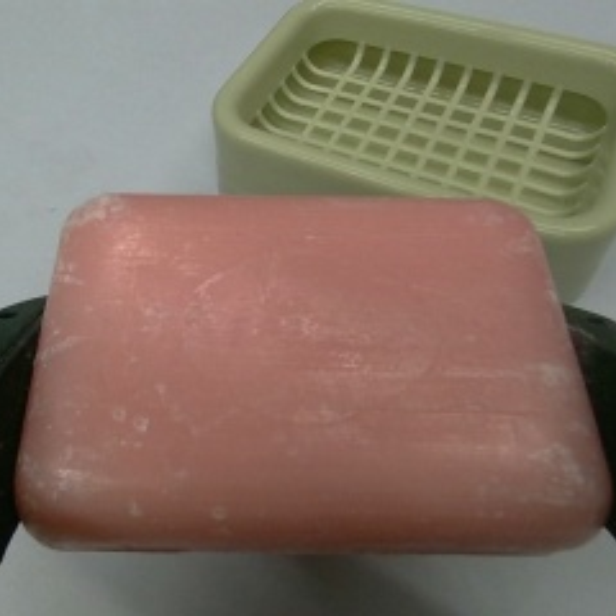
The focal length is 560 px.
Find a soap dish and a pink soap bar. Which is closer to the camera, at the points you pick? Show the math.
Soap dish: pixel (388, 98), depth ~ 19.4 cm
Pink soap bar: pixel (309, 391), depth ~ 7.2 cm
Comparison: 7.2 < 19.4
Closer to the camera: pink soap bar
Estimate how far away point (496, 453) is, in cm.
6.8
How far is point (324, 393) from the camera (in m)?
0.072
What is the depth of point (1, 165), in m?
0.217
